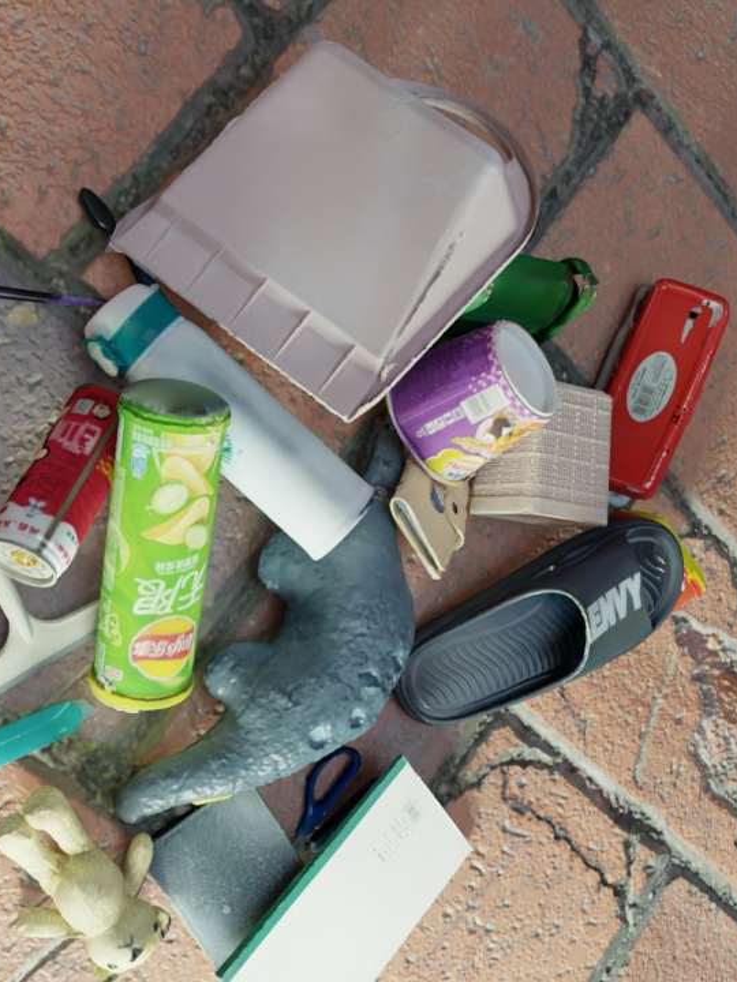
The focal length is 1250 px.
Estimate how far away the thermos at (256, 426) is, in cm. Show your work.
Edges: (101, 306), (349, 533)
Physical size across the view: about 23.4 cm
Size in the image = sqrt((349 - 101)^2 + (533 - 306)^2) = 336 px
Distance from the camera = focal length * physical size / size in the image = 1250 * 23.4 / 336 = 87.1 cm
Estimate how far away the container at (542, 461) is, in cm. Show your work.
Edges: (556, 381), (556, 525)
Physical size across the view: about 11.9 cm
Size in the image = 525 - 381 = 144 px
Distance from the camera = focal length * physical size / size in the image = 1250 * 11.9 / 144 = 103.3 cm
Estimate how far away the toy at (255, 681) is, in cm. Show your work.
Edges: (384, 422), (154, 815)
Physical size across the view: about 34.0 cm
Size in the image = sqrt((384 - 154)^2 + (815 - 422)^2) = 455 px
Distance from the camera = focal length * physical size / size in the image = 1250 * 34.0 / 455 = 93.4 cm
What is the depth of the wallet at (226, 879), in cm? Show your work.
Edges: (160, 832), (238, 947)
Physical size across the view: about 10.3 cm
Size in the image = sqrt((238 - 160)^2 + (947 - 832)^2) = 139 px
Distance from the camera = focal length * physical size / size in the image = 1250 * 10.3 / 139 = 92.6 cm
